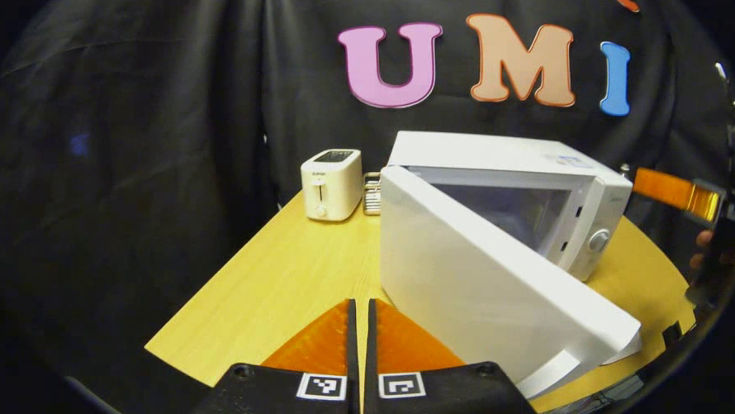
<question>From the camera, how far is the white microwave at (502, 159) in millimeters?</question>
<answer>349 mm</answer>
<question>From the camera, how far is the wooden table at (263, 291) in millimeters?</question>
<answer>424 mm</answer>
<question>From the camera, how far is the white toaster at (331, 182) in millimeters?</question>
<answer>592 mm</answer>
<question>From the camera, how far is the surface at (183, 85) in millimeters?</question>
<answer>469 mm</answer>
